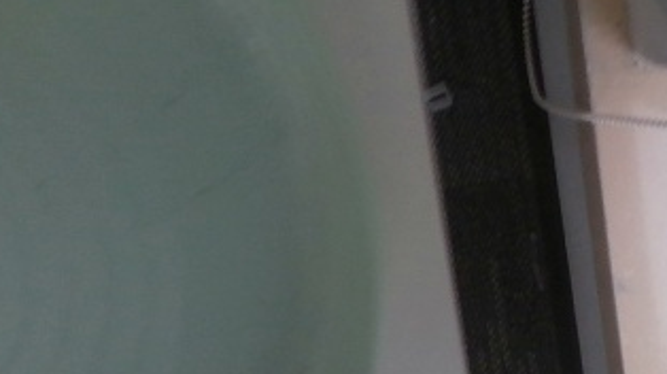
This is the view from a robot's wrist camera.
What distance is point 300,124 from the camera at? 177 millimeters.
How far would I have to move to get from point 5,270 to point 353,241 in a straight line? 64 millimeters.
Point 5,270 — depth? 178 millimeters.
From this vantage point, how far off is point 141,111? 174 millimeters.
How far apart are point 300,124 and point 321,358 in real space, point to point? 45 millimeters.
